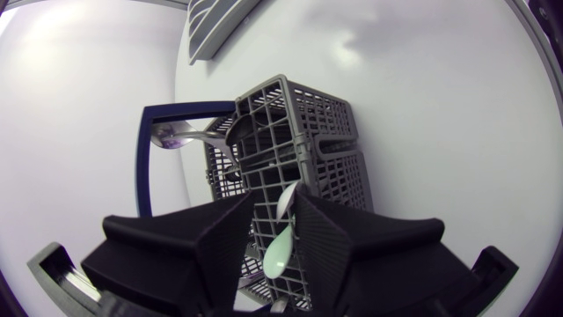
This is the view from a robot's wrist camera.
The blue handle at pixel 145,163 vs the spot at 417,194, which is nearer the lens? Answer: the blue handle at pixel 145,163
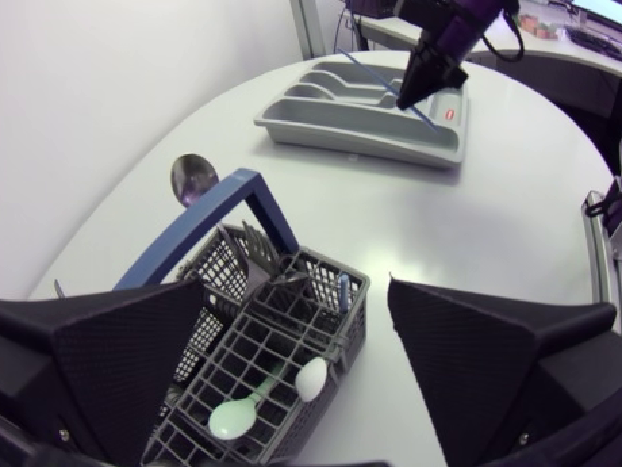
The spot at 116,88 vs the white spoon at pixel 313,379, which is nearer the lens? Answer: the white spoon at pixel 313,379
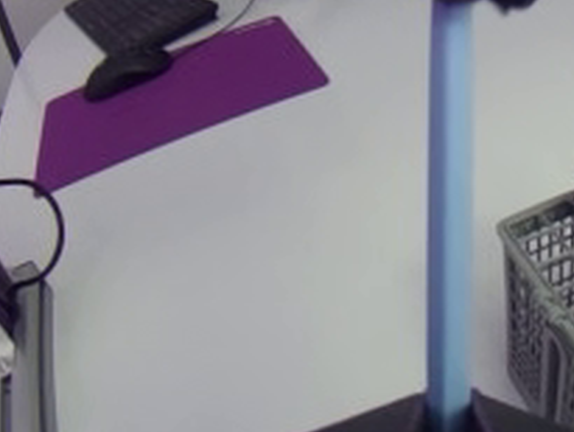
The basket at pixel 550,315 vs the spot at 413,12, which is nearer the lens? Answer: the basket at pixel 550,315
